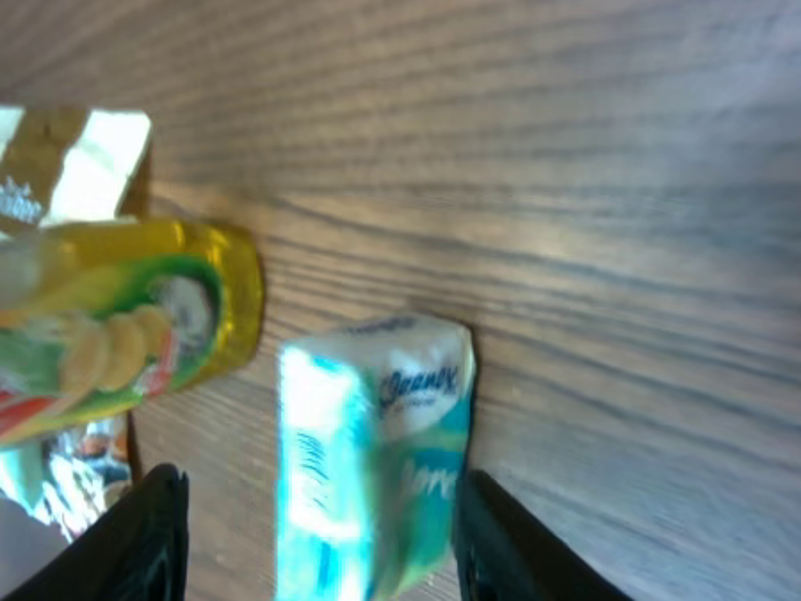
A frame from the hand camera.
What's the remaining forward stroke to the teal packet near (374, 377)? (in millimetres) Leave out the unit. 35
